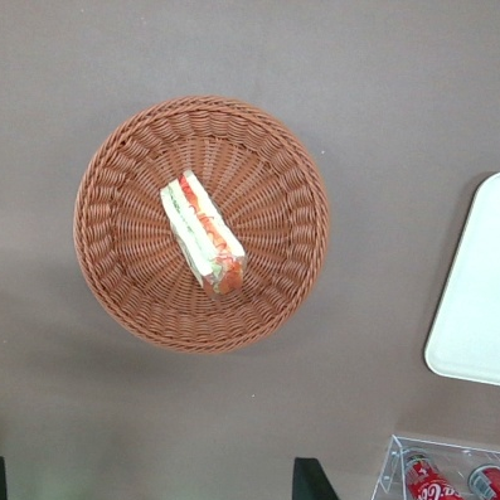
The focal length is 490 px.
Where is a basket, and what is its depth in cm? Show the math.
Pixel: (260, 176)
Edge pixels: (201, 96), (201, 352)
Span in pixels = 352 − 96 = 256 px
Actual span ≈ 29.1 cm
Distance from the camera = focal length × actual span ÷ span in pixels = 490 × 29.1 ÷ 256 = 55.7 cm
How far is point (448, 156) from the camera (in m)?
0.57
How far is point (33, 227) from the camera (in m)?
0.62
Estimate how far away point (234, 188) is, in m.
0.59
